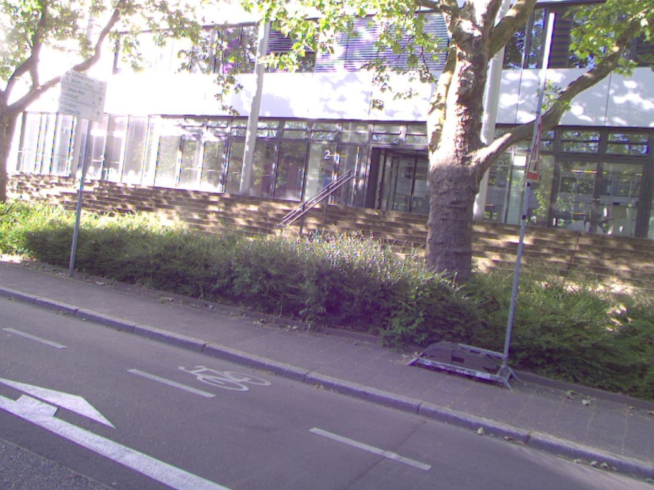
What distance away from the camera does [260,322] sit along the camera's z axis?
9.06 meters

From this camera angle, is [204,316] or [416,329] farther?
[204,316]

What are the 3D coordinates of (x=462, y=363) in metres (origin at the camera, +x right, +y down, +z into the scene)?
(1.54, 1.32, 7.53)

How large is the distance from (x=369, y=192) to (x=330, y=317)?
14.3m

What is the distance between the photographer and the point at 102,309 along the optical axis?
866 cm

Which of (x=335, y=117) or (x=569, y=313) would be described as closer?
(x=569, y=313)

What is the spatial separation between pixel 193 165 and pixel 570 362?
23529 millimetres

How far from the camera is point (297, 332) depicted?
8847 mm

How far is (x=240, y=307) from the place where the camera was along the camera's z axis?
383 inches

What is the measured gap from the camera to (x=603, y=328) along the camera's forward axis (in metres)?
7.97

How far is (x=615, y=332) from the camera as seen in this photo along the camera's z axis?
8.50 metres

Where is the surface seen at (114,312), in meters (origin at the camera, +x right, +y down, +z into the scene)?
(-3.00, 0.91, 8.55)

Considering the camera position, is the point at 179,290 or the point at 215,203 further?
the point at 215,203

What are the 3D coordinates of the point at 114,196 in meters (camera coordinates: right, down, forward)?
(-7.44, -1.62, 21.14)

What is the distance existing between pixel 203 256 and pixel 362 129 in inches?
551

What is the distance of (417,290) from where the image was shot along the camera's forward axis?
8395 millimetres

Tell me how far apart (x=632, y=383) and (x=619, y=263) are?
7.46m

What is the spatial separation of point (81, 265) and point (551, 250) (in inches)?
413

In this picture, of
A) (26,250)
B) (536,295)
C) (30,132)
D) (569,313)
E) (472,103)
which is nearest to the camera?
(569,313)

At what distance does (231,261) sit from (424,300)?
314cm

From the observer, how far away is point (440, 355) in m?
7.57

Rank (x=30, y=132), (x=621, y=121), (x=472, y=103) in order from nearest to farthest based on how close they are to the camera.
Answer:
(x=472, y=103) → (x=621, y=121) → (x=30, y=132)

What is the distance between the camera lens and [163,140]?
89.9ft
